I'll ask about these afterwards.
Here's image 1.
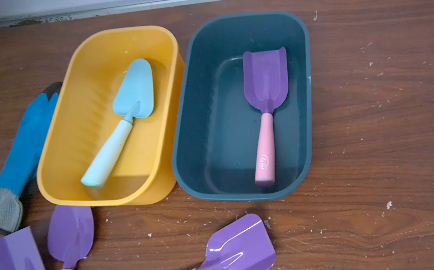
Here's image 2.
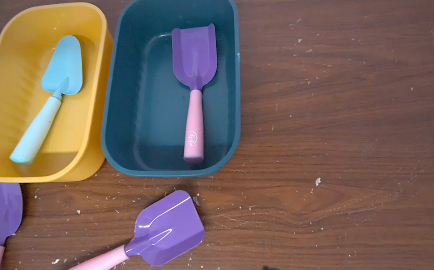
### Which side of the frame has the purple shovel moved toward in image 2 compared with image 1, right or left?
left

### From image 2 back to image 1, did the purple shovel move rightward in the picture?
yes

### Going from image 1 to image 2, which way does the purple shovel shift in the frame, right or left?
left

